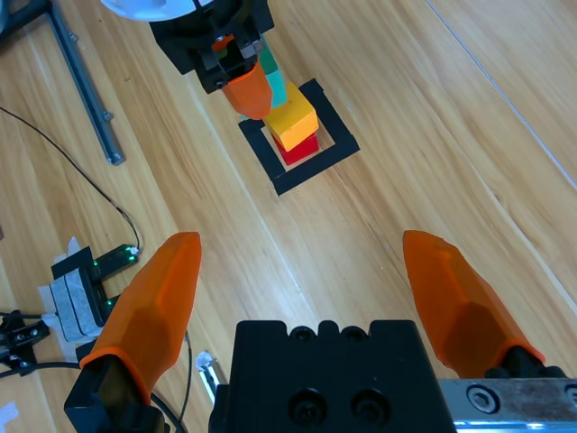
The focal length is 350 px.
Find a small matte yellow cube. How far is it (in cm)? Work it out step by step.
Pixel: (291, 122)
Edge pixels: (270, 132), (308, 102)
Apparent size = √((308 - 270)² + (132 - 102)²) = 48 px
Real size ≈ 4.3 cm
Depth = focal length × real size / apparent size = 350 × 4.3 / 48 = 31.4 cm
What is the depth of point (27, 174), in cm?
45.2
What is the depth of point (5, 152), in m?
0.463
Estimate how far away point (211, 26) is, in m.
0.185
